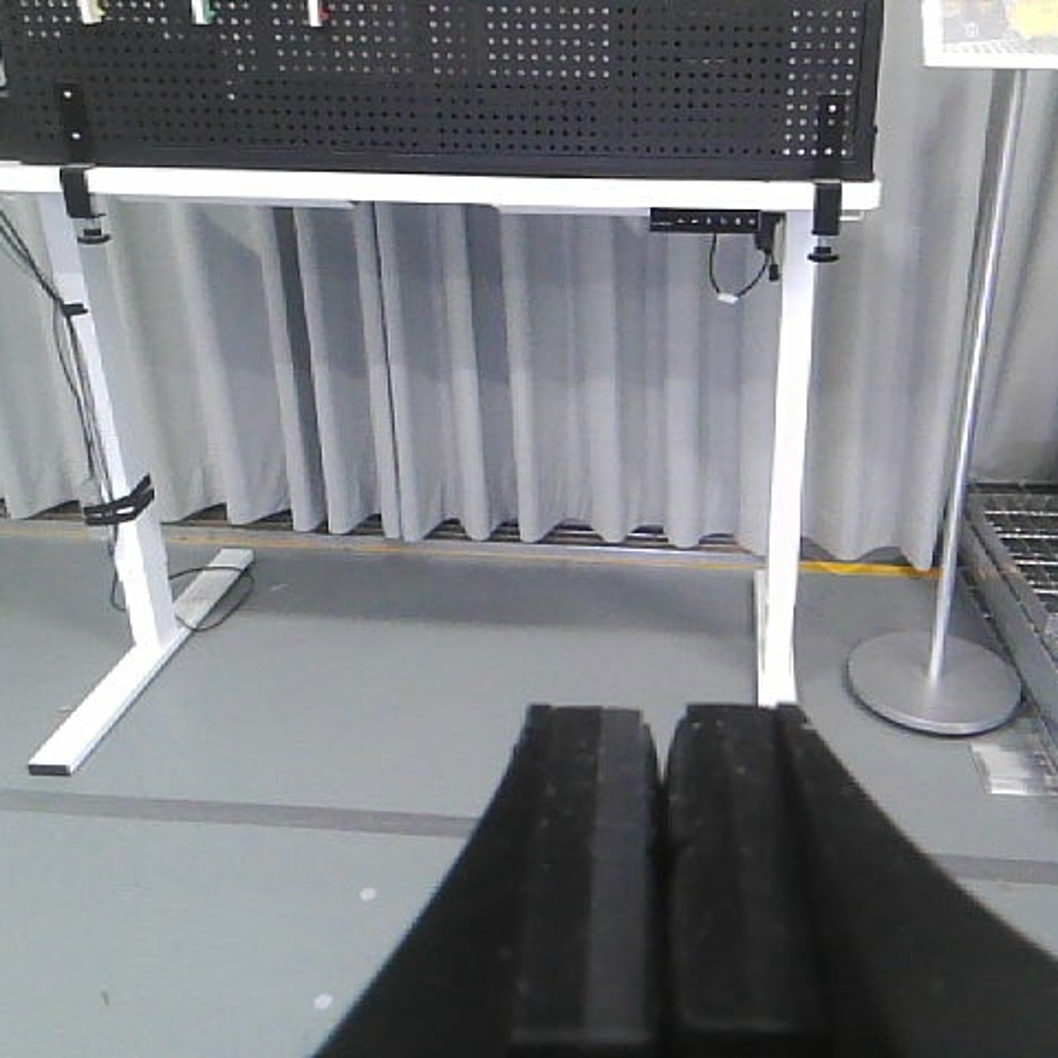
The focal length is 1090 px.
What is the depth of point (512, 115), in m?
1.247
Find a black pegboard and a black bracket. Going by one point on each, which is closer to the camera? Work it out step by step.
Black pegboard: pixel (675, 89), depth ≈ 122.7 cm
Black bracket: pixel (126, 508), depth ≈ 174.6 cm
Compare the depths: 122.7 < 174.6
Closer: black pegboard
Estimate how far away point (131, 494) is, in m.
1.750
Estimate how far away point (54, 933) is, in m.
1.300
